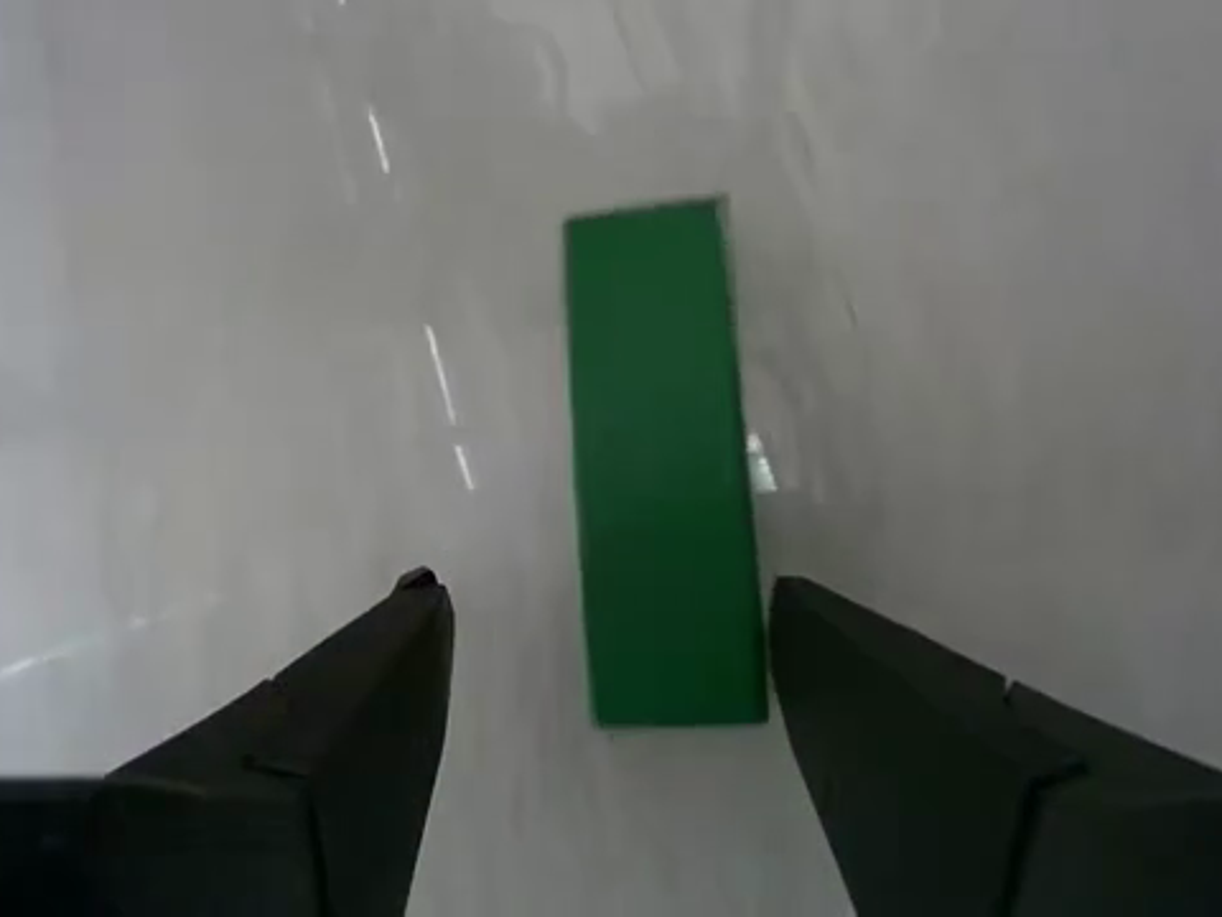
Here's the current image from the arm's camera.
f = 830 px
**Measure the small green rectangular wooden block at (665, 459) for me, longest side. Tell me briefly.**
7.3 cm.

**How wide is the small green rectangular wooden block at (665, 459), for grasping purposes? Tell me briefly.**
Best guess: 2.4 cm.

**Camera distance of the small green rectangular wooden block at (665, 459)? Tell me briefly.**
11.5 cm, roughly.

